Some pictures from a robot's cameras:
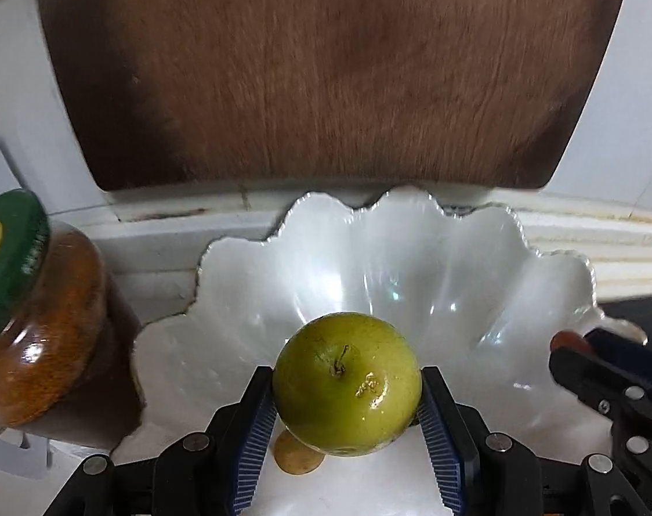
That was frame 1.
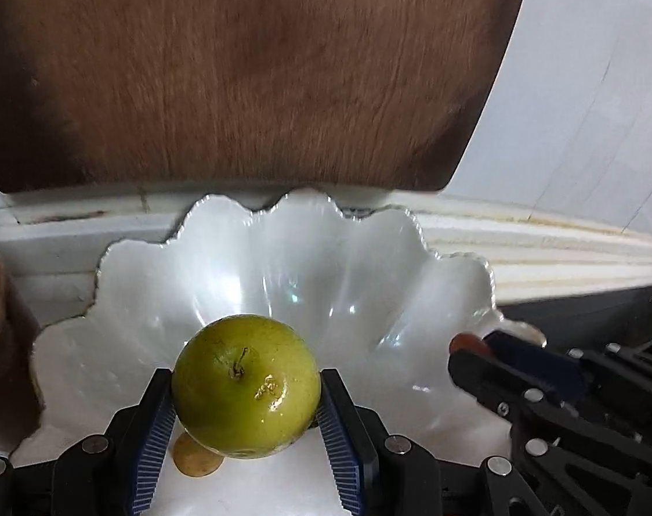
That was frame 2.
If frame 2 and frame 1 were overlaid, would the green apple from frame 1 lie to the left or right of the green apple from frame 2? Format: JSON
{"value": "right"}
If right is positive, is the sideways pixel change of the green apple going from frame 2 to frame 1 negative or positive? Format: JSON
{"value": "positive"}
